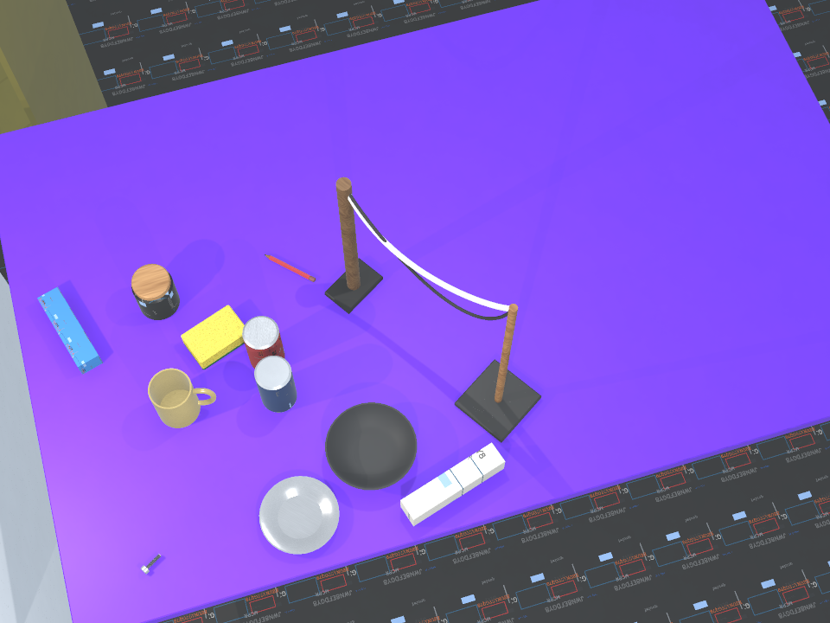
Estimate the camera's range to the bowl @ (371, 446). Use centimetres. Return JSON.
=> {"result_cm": 228}
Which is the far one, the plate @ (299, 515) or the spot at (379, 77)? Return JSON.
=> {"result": "spot at (379, 77)"}
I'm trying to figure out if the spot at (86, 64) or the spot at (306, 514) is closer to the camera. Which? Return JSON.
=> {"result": "spot at (306, 514)"}
